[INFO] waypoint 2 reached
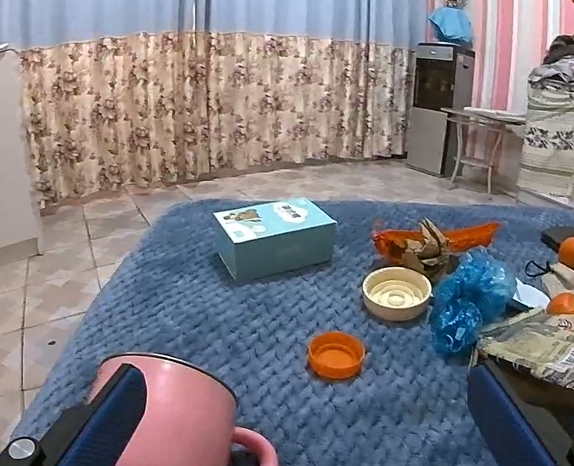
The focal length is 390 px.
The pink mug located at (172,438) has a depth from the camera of 0.14 meters.
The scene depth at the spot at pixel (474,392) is 0.10 meters.
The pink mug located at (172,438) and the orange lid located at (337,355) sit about 0.16 meters from each other.
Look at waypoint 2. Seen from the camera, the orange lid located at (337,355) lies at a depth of 0.28 meters.
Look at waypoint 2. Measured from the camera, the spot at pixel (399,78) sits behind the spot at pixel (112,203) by 0.79 meters.
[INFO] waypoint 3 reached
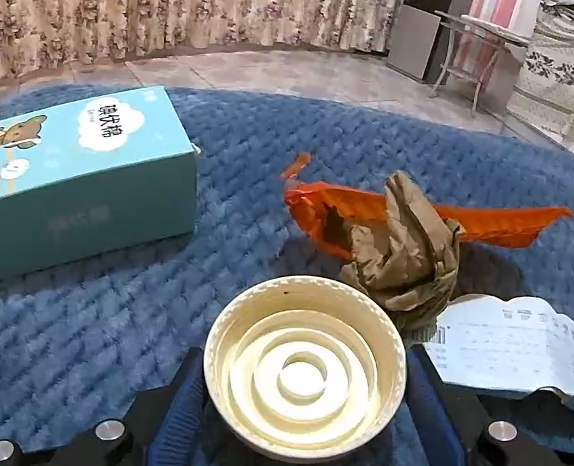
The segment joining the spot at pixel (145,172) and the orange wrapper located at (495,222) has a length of 0.15 meters.
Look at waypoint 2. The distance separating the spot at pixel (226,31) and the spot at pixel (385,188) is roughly 1.43 meters.
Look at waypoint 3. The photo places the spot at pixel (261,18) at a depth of 2.23 meters.
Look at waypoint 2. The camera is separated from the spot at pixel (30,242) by 1.52 meters.
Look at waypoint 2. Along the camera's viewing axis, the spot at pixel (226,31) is 2.22 meters out.
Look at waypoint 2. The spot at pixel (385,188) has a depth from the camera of 2.49 meters.
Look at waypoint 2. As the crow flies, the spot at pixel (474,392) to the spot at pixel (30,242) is 1.88 meters.
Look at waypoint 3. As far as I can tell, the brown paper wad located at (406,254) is 0.13 meters from the camera.
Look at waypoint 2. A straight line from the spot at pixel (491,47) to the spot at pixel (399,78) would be 0.81 meters long.
